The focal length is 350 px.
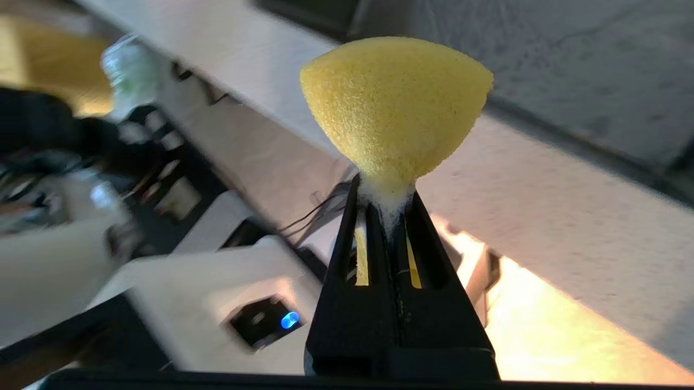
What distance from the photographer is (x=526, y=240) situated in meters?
0.290

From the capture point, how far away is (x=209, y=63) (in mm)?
440

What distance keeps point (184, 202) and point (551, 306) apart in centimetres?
105.7

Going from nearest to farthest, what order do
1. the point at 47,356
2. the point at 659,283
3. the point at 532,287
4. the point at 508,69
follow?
the point at 47,356, the point at 659,283, the point at 508,69, the point at 532,287

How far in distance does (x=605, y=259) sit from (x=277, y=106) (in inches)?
13.31

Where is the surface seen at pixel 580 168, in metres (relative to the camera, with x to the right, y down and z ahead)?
(0.176, -0.021, 0.263)

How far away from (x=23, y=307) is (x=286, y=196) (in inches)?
48.15

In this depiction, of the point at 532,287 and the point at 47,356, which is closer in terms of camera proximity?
the point at 47,356

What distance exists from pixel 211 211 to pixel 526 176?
0.387m

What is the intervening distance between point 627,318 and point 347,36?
1.727 feet

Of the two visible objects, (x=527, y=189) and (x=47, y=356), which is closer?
(x=47, y=356)

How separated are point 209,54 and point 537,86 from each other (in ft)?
1.370

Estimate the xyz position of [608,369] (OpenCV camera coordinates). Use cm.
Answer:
(72.8, 48.4, 96.8)

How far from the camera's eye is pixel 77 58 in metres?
1.765

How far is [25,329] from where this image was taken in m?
1.391

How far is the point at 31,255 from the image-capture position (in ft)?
5.258

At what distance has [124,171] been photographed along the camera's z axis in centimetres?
47.3

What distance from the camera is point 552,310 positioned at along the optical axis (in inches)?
41.11

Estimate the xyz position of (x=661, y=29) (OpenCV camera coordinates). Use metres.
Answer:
(0.343, -0.183, 0.380)

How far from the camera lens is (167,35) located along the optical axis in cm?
46.9

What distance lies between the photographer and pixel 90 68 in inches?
71.48

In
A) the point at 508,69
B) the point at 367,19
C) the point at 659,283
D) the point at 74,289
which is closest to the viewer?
the point at 659,283

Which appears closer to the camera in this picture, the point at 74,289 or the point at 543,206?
the point at 543,206
